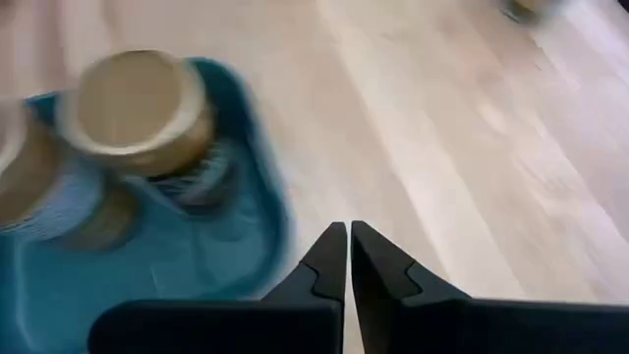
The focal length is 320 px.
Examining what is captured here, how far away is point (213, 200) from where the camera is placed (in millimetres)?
201

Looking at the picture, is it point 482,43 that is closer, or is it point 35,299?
point 35,299

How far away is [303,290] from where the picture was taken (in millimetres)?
61

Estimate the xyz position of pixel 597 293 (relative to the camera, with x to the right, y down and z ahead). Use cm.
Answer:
(20.1, 8.2, 22.5)

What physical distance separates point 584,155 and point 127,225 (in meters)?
0.365

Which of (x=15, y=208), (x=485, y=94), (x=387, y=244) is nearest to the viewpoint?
(x=387, y=244)

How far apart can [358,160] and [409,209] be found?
56 mm

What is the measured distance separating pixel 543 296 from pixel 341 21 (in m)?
0.289

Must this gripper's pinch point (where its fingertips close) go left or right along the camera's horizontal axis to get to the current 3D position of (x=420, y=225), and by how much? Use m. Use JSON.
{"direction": "right", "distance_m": 0.068}

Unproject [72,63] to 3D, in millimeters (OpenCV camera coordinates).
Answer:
(-223, -105, 287)

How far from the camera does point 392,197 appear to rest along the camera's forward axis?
24.9cm

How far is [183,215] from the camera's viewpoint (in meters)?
0.236

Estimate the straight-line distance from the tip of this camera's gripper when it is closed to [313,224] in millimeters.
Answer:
132

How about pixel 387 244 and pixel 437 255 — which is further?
pixel 437 255

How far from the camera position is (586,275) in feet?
0.753

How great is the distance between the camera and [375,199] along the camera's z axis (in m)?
0.248

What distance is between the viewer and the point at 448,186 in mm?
253

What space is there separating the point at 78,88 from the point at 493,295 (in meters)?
0.275

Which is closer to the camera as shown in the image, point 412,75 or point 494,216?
point 494,216

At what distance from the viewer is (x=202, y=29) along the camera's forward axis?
12.01 inches

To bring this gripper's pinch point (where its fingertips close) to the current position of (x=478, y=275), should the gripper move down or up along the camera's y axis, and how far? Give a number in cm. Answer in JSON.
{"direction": "down", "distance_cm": 5.1}

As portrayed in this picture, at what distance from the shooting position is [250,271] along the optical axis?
0.222 m

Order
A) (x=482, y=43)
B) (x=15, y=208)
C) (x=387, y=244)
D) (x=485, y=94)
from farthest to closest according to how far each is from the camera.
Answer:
(x=482, y=43), (x=485, y=94), (x=15, y=208), (x=387, y=244)

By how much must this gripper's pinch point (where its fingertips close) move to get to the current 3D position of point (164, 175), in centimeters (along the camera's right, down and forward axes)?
(-8.2, -2.0, 4.0)

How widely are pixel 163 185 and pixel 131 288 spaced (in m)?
0.105

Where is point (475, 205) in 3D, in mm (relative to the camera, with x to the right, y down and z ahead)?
(124, 20, 248)

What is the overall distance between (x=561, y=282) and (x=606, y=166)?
0.112 metres
